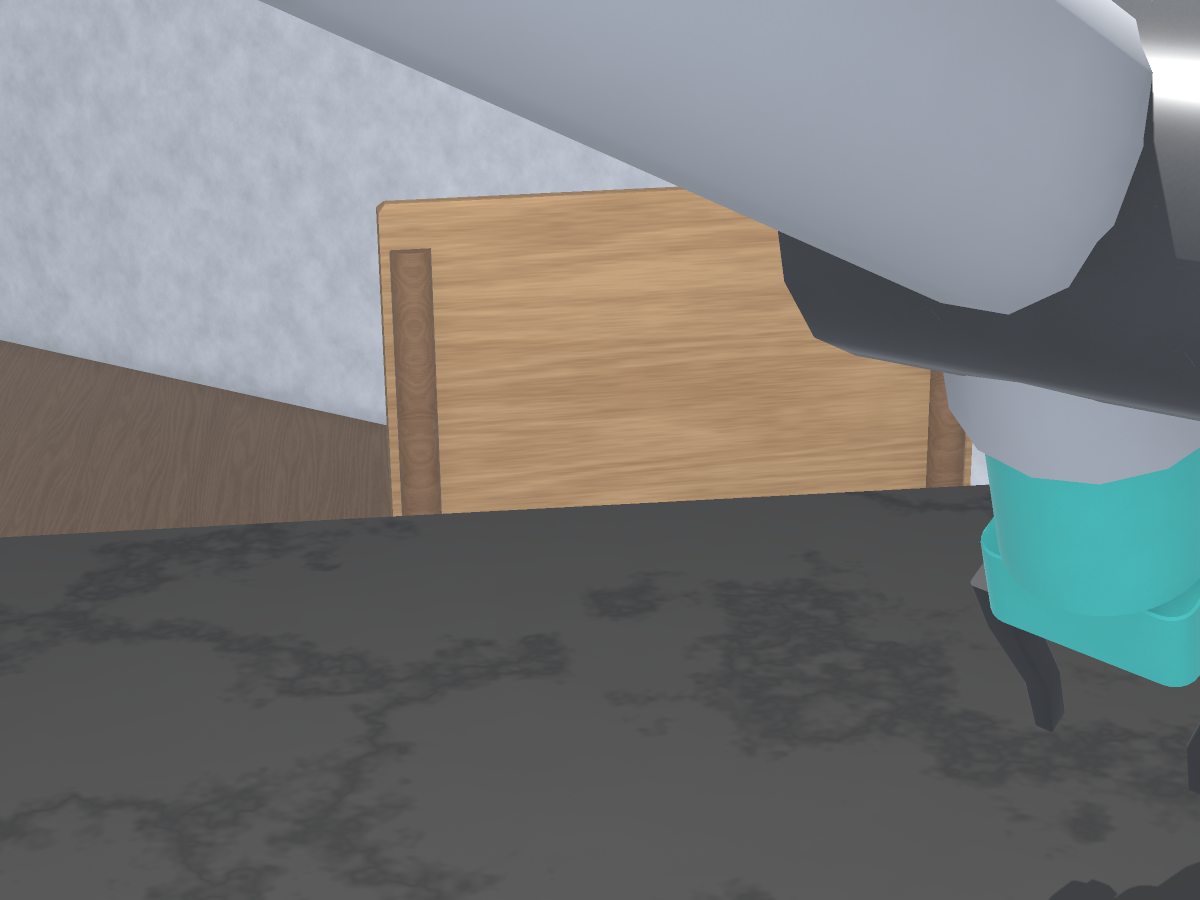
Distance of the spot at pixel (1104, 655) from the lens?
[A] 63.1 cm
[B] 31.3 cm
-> A
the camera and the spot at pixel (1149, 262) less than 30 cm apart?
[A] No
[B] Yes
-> A
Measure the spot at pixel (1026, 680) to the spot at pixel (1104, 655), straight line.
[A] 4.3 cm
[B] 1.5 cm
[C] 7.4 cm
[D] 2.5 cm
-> C
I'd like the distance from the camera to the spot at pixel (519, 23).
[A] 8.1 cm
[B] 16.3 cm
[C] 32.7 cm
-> C
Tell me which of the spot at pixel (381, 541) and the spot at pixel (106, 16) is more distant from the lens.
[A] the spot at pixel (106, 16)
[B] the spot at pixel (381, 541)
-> A
